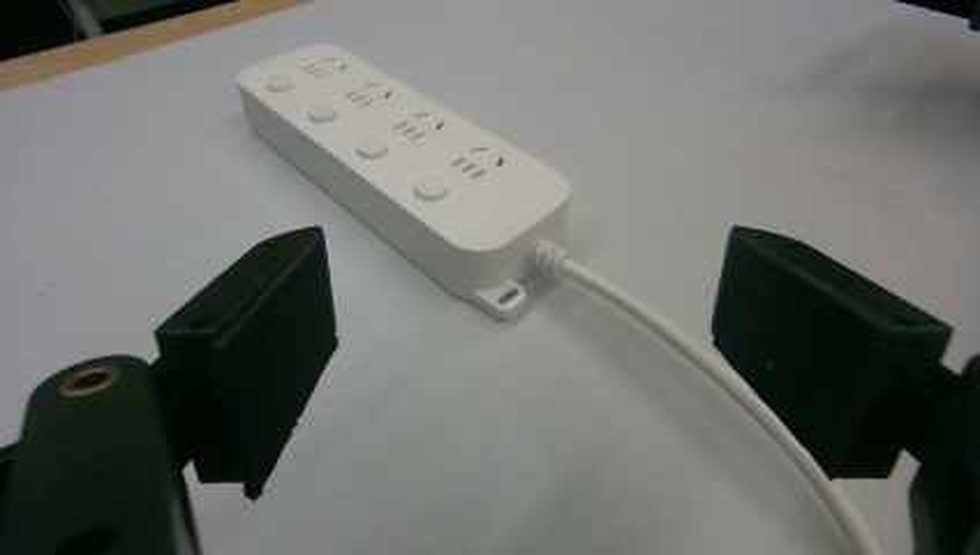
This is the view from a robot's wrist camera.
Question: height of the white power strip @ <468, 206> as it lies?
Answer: 32 millimetres

